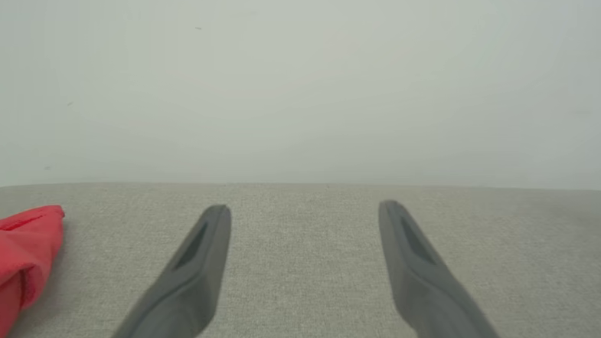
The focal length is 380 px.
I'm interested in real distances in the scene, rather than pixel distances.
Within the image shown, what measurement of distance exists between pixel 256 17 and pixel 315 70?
0.114m

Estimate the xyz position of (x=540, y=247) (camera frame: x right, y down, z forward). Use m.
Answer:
(0.236, 0.078, 0.351)

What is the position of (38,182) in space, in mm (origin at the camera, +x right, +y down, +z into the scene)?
(-441, 22, 644)

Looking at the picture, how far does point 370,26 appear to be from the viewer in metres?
0.560

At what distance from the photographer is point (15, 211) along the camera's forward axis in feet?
1.311

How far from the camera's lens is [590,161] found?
66.8cm

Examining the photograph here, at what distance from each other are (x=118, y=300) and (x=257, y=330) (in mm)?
109

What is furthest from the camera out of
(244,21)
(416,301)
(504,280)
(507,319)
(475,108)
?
(475,108)

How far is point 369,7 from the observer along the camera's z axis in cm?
55.0

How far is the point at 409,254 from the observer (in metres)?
0.082

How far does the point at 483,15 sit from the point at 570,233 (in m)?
0.352

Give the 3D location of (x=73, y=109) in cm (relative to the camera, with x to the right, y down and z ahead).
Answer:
(-35.1, -9.2, 59.5)

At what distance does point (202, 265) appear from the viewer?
8.2cm

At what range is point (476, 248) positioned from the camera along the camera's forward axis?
34.7 centimetres

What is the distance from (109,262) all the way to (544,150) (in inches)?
27.64

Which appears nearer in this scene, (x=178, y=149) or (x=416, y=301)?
(x=416, y=301)

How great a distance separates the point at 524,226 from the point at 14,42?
71.5 centimetres

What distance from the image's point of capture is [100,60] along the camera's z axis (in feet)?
1.861

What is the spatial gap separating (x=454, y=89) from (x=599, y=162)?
34.5cm

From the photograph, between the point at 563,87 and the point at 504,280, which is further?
the point at 563,87

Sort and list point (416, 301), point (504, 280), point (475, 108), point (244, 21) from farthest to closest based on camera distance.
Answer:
point (475, 108)
point (244, 21)
point (504, 280)
point (416, 301)

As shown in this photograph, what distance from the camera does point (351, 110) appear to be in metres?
0.610

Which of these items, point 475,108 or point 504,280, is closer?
point 504,280
